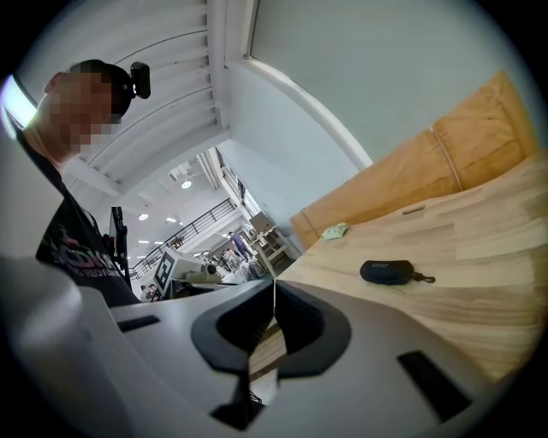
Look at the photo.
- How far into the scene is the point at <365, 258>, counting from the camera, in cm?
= 42.8
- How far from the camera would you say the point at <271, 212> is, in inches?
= 89.7
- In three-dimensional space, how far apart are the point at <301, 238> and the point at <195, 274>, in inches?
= 62.3
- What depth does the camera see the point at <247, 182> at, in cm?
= 247.0
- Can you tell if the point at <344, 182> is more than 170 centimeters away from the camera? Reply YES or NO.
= NO
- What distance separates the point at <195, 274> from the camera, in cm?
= 17.5
